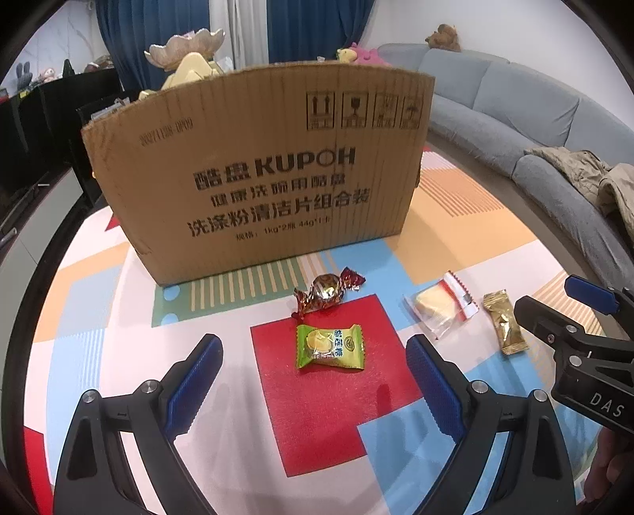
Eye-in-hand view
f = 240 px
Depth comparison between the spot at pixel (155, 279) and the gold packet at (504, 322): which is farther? the spot at pixel (155, 279)
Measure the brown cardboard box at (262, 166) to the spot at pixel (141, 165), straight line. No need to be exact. 8 cm
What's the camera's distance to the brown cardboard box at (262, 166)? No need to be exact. 14 cm
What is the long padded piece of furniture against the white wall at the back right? A grey sofa
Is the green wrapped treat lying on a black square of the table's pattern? No, the square under it is red.
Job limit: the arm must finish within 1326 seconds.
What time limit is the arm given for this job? 1326 seconds
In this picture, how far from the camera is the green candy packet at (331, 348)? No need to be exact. 14 cm
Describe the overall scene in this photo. Several small wrapped treats lie on a table with a colourful patchwork pattern, in front of a large carton with Chinese printing. Black gripper jaws with blue pads reach in from the bottom, and another gripper is at the right. Behind the table are a grey sofa and blue curtains.
